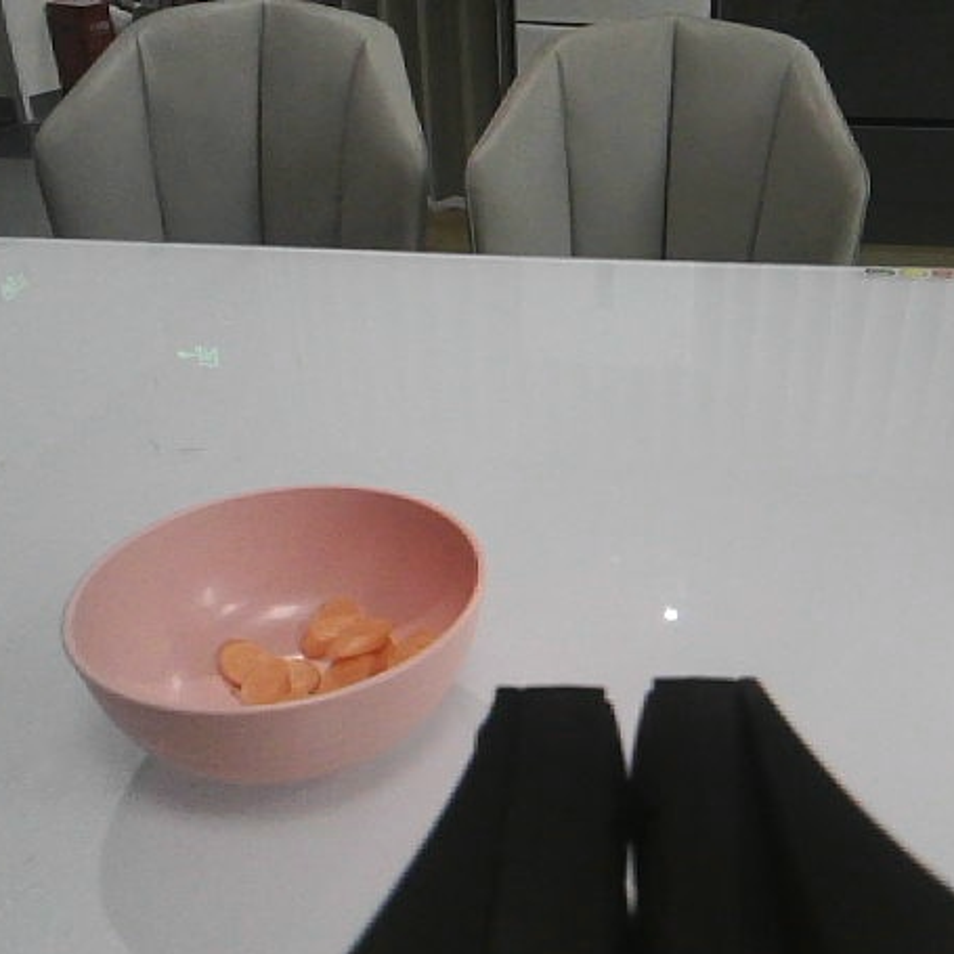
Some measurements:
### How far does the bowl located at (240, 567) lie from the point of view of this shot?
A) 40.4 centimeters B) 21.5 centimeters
A

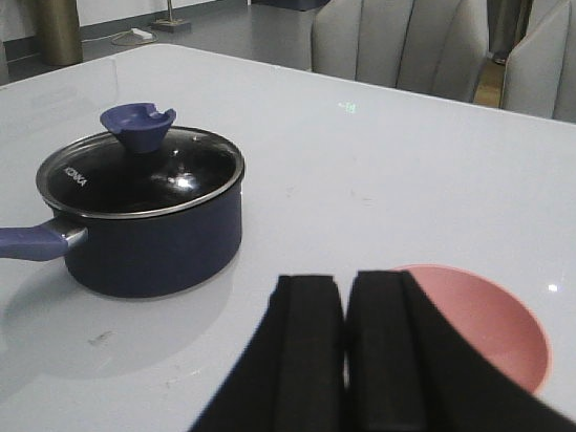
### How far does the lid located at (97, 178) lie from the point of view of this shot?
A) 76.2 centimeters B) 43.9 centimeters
B

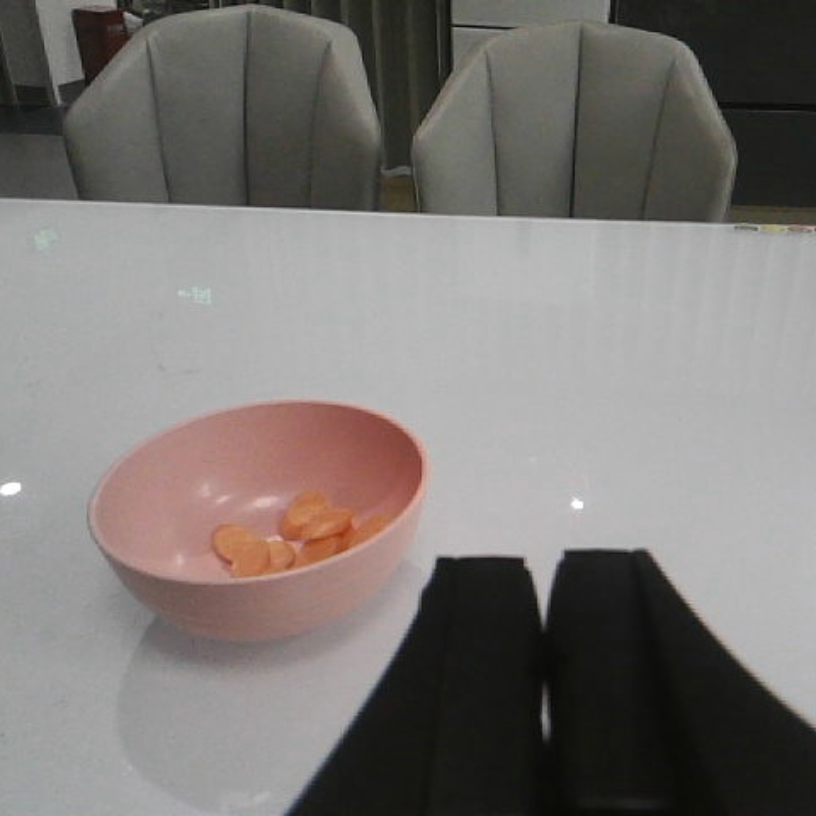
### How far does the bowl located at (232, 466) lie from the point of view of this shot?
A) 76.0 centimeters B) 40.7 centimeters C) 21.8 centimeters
B

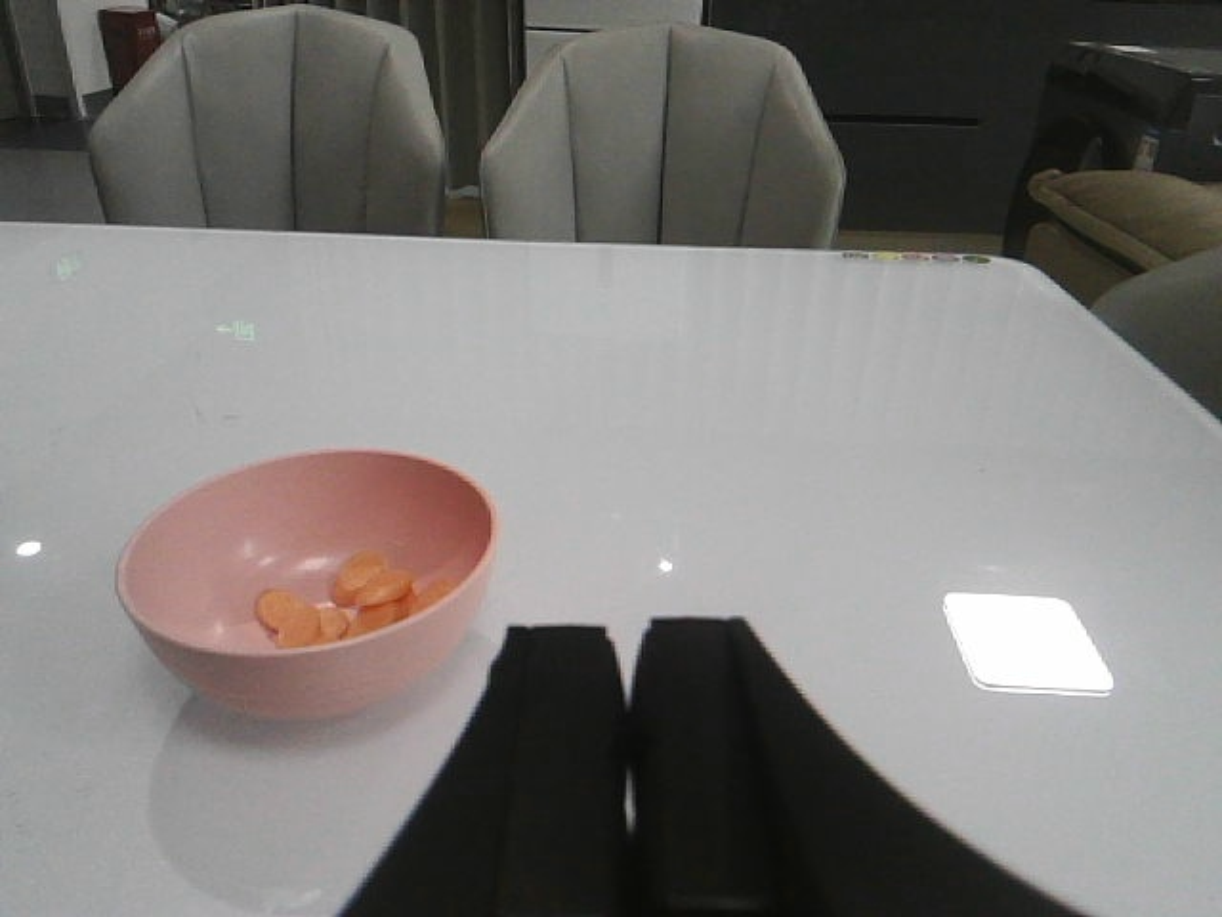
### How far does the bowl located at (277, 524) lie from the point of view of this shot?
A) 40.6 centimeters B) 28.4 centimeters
A

